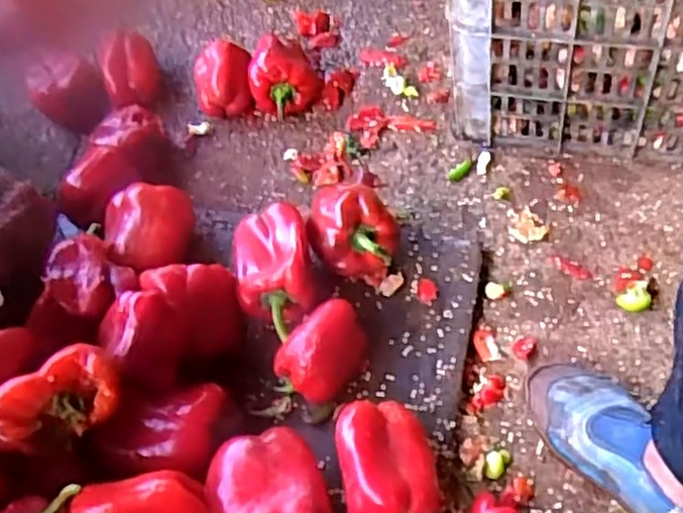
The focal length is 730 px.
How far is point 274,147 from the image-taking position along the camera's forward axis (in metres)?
0.949

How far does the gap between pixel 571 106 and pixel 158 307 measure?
49.3 centimetres

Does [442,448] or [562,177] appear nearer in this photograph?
[442,448]

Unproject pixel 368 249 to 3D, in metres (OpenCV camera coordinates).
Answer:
(0.027, -0.007, 0.730)

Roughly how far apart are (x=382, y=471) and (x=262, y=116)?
1.774 ft

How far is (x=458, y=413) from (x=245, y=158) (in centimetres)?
44.0

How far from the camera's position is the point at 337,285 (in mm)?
786

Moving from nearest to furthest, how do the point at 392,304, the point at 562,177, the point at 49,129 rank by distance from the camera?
1. the point at 392,304
2. the point at 562,177
3. the point at 49,129

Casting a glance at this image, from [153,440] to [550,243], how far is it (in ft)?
1.491

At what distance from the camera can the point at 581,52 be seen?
0.733 meters

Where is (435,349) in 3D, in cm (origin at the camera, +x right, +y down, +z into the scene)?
(9.4, 9.4, 73.3)

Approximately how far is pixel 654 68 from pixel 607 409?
34.4cm

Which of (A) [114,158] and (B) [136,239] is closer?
(B) [136,239]

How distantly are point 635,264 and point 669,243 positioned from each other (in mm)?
44

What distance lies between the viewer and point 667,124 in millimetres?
780

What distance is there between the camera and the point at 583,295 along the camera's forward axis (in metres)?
0.755

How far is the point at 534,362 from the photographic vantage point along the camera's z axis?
727 mm

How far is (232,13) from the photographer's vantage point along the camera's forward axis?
112.4cm

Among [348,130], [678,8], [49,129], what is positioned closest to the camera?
[678,8]

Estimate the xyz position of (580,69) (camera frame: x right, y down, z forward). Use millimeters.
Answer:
(249, -195, 751)

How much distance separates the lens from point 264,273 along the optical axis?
73.3 centimetres

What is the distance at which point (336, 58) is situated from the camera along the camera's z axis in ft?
3.384

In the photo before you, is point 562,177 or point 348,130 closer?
point 562,177
